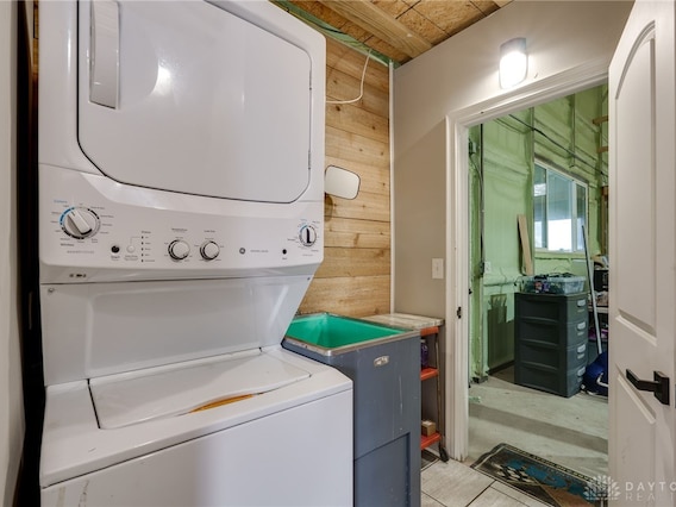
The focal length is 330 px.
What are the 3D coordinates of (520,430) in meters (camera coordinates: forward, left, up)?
(2.32, -1.27, -1.23)

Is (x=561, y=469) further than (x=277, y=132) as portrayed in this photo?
Yes

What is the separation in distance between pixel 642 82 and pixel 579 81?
0.55 meters

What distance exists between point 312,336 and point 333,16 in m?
1.80

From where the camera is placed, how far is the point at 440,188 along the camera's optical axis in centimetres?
203

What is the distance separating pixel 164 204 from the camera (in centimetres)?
80

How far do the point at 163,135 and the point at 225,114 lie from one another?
0.58 ft

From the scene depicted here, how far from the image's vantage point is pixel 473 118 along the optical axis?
1.89 m

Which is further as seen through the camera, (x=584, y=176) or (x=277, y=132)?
(x=584, y=176)

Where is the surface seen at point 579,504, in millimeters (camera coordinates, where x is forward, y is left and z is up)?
(1623, -1172, -1220)

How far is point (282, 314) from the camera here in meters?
1.18

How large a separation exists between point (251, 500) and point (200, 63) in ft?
3.49

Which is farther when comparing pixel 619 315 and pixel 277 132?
pixel 619 315

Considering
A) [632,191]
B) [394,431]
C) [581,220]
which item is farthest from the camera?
[581,220]

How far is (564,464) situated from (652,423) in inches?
51.5

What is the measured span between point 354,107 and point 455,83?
0.61m

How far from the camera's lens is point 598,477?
181 cm

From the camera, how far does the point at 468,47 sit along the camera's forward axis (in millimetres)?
1917

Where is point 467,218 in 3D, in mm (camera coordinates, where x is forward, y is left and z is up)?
(2020, -783, 213)

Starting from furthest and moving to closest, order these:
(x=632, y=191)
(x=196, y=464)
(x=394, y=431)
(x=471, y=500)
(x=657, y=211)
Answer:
(x=471, y=500), (x=394, y=431), (x=632, y=191), (x=657, y=211), (x=196, y=464)

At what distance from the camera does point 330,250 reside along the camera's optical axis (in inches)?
77.2

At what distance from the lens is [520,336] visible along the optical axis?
3162 millimetres

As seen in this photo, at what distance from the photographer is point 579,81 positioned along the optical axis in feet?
4.93
